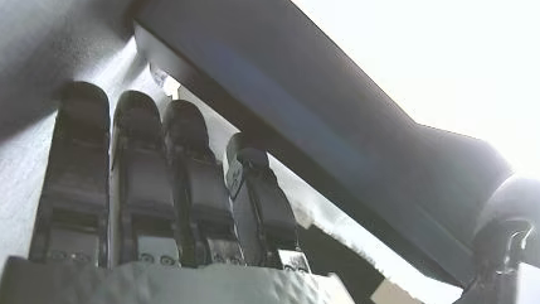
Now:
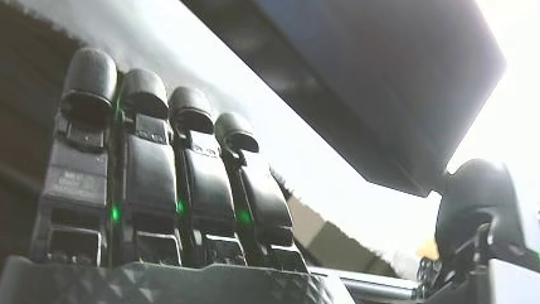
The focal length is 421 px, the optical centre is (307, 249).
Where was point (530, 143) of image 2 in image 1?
out of view
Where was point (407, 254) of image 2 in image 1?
out of view
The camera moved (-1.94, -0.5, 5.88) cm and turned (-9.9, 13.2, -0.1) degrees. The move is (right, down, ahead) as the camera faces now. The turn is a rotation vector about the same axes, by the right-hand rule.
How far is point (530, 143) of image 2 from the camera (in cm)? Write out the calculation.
Match in image 1: out of view, so can't triangulate
Estimated depth ~ 71.0 cm
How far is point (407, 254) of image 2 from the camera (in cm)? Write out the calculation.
Match in image 1: out of view, so can't triangulate
Estimated depth ~ 62.6 cm
